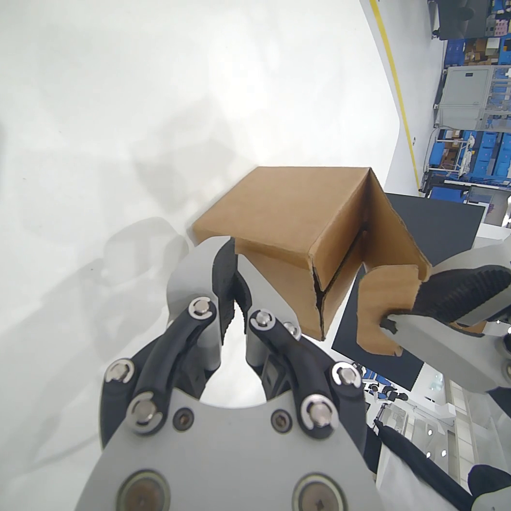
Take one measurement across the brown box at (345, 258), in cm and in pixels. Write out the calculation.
Physical size ~ 12.4 cm
Endpoints: (249, 174), (404, 309)
Size in pixels = sqrt((404 - 249)**2 + (309 - 174)**2) = 206 px
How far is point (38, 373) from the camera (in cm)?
10.6
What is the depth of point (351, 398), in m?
0.067
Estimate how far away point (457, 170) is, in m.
5.062
